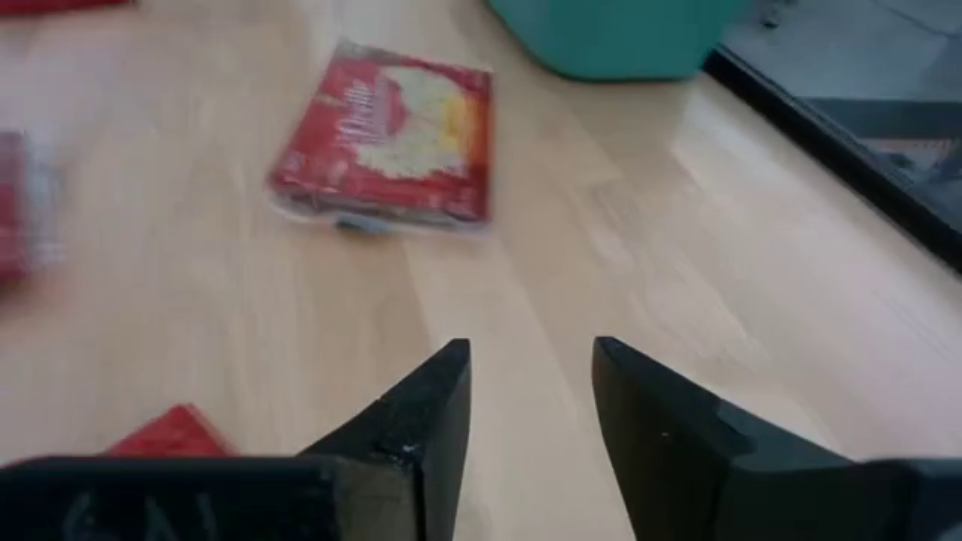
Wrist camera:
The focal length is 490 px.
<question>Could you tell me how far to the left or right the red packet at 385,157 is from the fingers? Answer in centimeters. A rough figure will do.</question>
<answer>left 6 cm</answer>
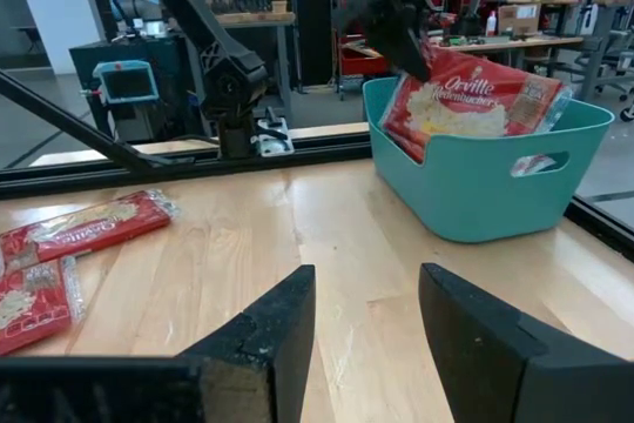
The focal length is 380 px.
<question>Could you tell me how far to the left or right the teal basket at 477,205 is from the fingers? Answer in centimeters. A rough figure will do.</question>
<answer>right 13 cm</answer>
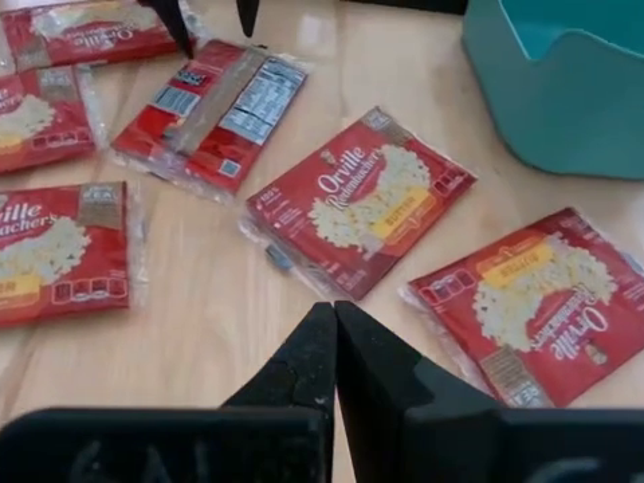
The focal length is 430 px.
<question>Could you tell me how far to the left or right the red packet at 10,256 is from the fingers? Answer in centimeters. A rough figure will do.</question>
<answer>left 18 cm</answer>
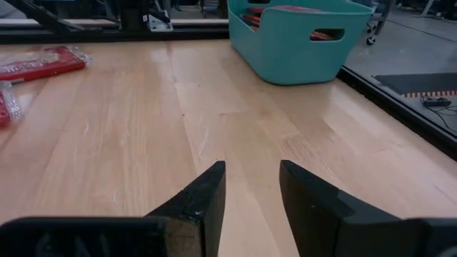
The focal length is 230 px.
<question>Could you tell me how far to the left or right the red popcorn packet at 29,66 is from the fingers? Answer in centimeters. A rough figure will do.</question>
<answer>left 32 cm</answer>
